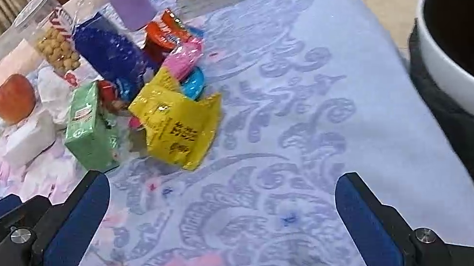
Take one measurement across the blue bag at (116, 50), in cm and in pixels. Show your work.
Real size ≈ 4.4 cm
Edge pixels: (95, 70), (130, 38)
Size in the image = √((130 - 95)² + (70 - 38)²) = 47 px
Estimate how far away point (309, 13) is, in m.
0.288
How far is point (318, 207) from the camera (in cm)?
14.9
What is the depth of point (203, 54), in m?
0.321
